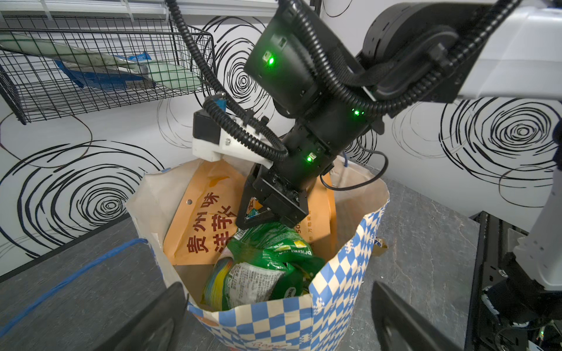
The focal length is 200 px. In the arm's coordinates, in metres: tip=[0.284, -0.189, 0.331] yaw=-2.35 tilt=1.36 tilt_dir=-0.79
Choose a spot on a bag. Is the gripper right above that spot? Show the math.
Bag: at (305, 322)
Going straight down, the gripper lands: below the image
Gap right in the image ≈ 0.028 m
Gap up in the image ≈ 0.013 m
Image right, in the arm's axes = (cos(yaw), sin(yaw)) = (cos(-2.35), sin(-2.35)) = (-0.703, -0.711)
Image up, in the arm's axes = (-sin(yaw), cos(yaw)) = (0.711, -0.703)
Move = gap right × image right + gap up × image up = 0.028 × (-0.703, -0.711) + 0.013 × (0.711, -0.703) = (-0.010, -0.029) m
Goal = tip + move = (0.284, -0.189) + (-0.010, -0.029) = (0.274, -0.218) m
Distance to move = √((-0.010)² + (-0.029)²) = 0.031 m
Lined up (within 0.02 m)? 0.031 ≥ 0.02, so no
